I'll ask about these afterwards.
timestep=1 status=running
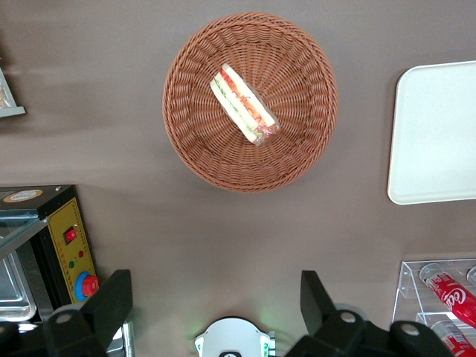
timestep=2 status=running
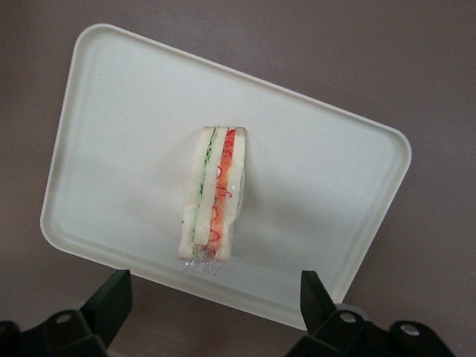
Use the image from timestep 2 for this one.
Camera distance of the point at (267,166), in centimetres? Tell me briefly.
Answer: The depth of the point at (267,166) is 32.4 centimetres.
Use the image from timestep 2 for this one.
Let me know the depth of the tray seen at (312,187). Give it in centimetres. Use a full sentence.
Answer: As far as I can tell, the tray seen at (312,187) is 32.7 centimetres from the camera.
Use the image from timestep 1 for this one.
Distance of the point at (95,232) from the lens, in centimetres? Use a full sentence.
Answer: The estimated depth of the point at (95,232) from the camera is 63.2 centimetres.
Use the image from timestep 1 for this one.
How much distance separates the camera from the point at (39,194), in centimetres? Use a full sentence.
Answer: Measured from the camera, the point at (39,194) is 54.0 centimetres away.
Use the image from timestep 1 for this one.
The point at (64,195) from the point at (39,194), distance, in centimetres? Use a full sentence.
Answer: A straight line from the point at (64,195) to the point at (39,194) would be 4.2 centimetres long.
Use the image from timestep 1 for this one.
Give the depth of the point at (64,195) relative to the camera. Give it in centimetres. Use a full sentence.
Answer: The distance from the camera to the point at (64,195) is 55.3 centimetres.
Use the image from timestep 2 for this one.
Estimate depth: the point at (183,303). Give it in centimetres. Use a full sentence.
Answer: The camera is separated from the point at (183,303) by 37.0 centimetres.
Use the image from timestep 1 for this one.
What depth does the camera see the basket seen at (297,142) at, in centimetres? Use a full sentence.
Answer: From the lens, the basket seen at (297,142) is about 53.9 centimetres away.
